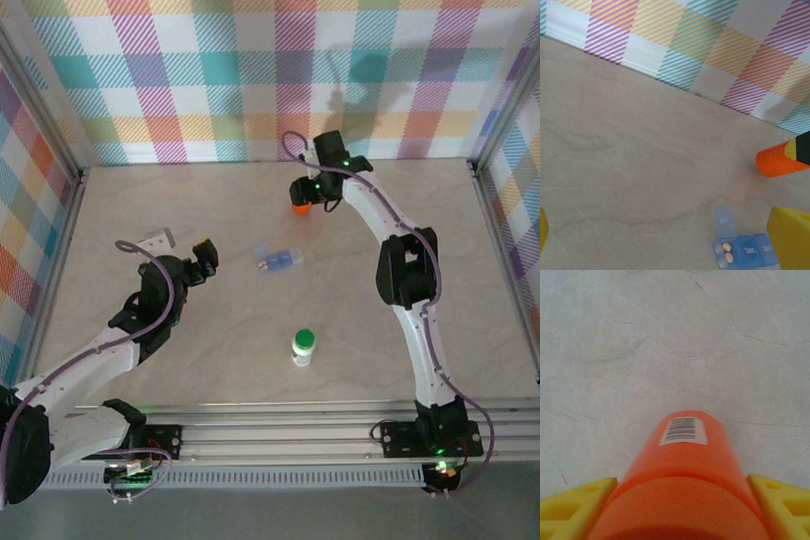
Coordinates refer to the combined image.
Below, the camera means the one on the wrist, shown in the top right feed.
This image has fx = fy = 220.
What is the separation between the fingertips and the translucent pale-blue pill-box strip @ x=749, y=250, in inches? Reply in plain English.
Roughly 10.1 inches.

